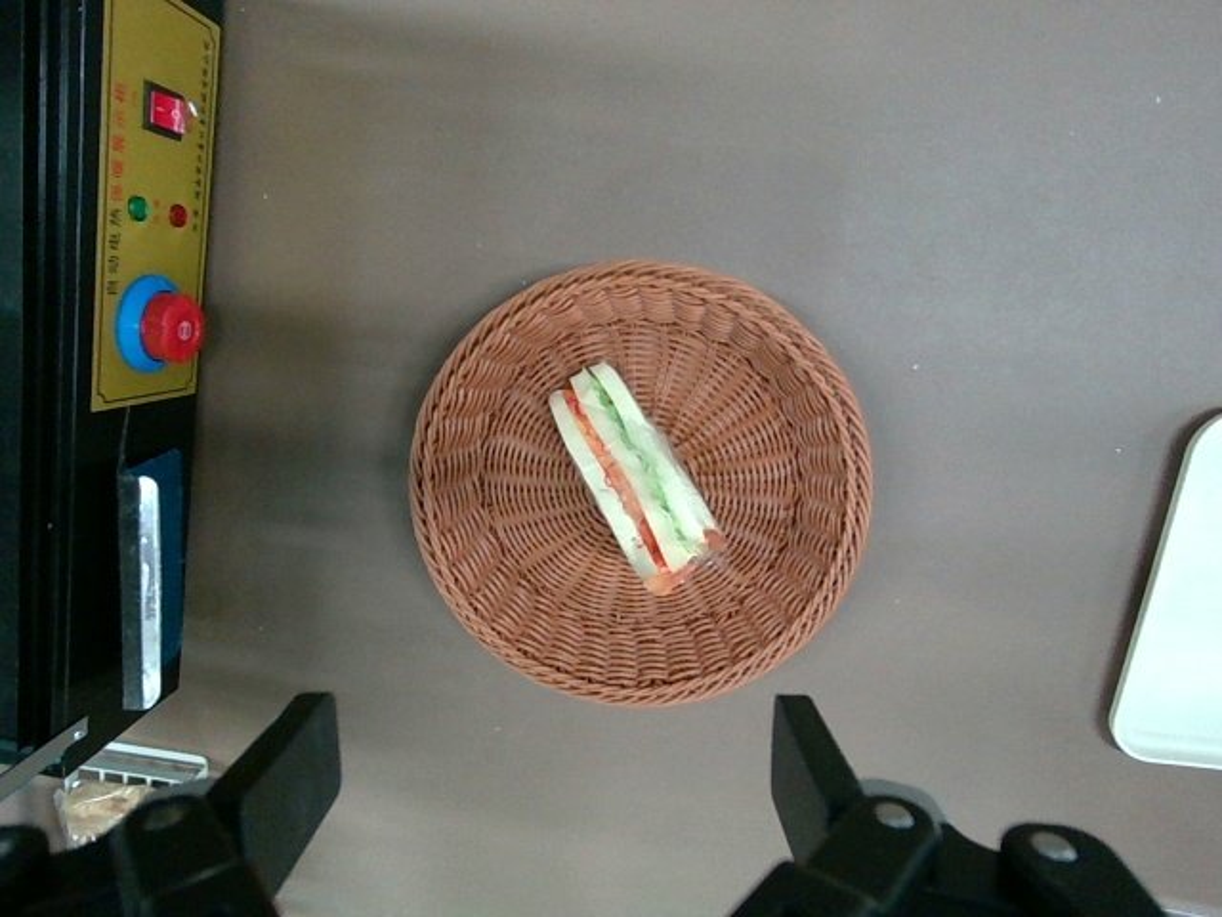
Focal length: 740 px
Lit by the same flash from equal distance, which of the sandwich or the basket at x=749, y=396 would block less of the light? the sandwich
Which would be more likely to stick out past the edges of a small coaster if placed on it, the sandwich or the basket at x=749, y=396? the basket
